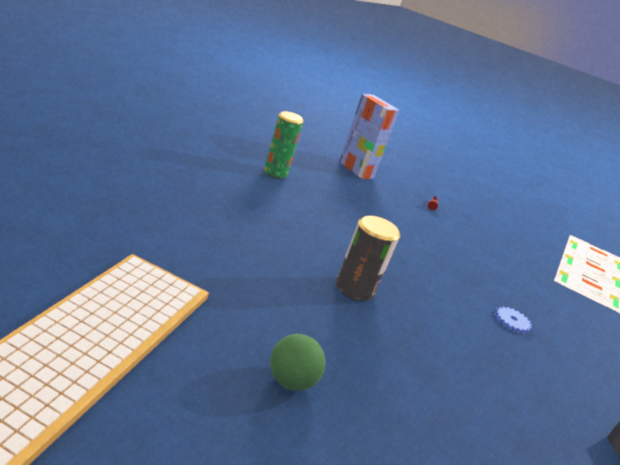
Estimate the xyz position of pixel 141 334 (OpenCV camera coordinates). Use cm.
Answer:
(-20.1, 12.2, 65.2)

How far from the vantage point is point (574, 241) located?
1.363 metres

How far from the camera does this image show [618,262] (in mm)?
1330

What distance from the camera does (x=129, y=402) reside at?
0.585 m

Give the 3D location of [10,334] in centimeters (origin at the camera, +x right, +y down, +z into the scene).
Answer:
(-33.2, 11.3, 59.6)

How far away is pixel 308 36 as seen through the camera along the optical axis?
8.997 feet

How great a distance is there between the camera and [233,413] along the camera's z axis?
61.6 cm

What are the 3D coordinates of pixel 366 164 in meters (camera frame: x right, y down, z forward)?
(0.131, -0.160, 1.307)

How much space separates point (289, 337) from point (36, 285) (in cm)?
33.4

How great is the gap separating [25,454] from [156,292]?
0.275 metres

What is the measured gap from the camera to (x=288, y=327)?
0.771 meters

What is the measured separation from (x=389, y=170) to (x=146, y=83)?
69.0cm

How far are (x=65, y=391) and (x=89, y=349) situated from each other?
0.220ft

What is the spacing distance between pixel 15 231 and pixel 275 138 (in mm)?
550

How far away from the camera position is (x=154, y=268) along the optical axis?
0.773 metres

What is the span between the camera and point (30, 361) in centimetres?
57.0

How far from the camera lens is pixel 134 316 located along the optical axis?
675 millimetres

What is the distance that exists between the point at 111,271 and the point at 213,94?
93.5cm
